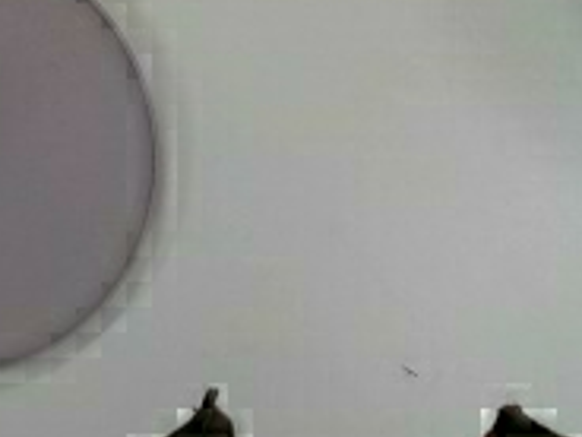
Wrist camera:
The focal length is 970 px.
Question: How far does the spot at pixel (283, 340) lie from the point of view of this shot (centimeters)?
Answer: It's roughly 56.3 cm from the lens.

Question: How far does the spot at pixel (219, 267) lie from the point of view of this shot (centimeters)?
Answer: It's roughly 56.2 cm from the lens.

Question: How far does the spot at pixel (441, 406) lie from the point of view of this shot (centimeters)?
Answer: It's roughly 57.1 cm from the lens.

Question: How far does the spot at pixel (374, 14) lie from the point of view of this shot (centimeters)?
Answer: It's roughly 59.1 cm from the lens.

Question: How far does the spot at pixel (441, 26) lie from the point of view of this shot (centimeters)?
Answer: It's roughly 59.6 cm from the lens.

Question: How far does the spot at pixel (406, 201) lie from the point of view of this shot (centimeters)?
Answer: It's roughly 58.2 cm from the lens.

